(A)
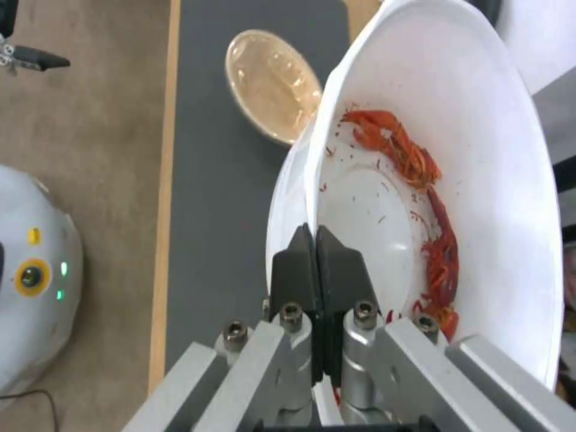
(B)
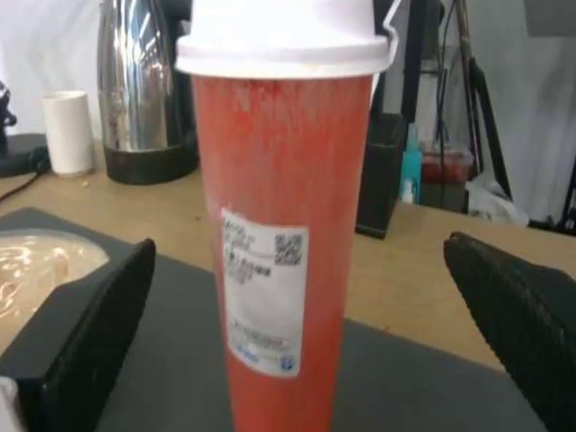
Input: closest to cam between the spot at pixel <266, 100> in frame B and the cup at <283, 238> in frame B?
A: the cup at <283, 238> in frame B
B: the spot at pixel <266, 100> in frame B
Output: B: the spot at pixel <266, 100> in frame B
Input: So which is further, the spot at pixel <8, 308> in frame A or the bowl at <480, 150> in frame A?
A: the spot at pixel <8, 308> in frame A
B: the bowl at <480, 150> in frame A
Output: A: the spot at pixel <8, 308> in frame A
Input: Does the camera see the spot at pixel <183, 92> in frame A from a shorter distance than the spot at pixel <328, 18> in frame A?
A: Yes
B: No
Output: A: Yes
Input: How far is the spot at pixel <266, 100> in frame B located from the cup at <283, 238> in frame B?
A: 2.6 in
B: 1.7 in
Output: B: 1.7 in
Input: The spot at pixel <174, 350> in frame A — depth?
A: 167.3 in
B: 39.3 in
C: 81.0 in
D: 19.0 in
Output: D: 19.0 in
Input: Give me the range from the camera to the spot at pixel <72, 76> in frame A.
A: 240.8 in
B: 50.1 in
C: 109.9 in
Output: B: 50.1 in
